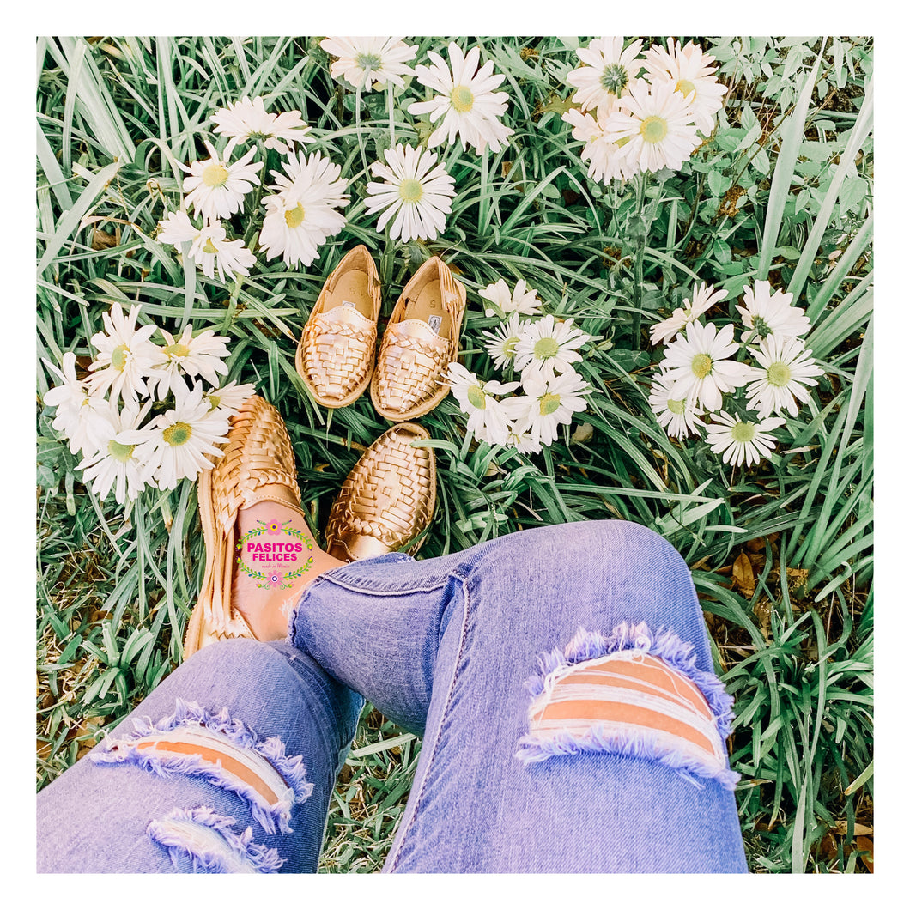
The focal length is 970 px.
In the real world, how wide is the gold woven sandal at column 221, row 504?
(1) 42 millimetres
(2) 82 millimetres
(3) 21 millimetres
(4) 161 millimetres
2
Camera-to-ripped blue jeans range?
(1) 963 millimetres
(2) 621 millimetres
2
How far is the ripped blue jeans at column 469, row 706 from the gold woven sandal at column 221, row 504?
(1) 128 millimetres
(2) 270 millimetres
2
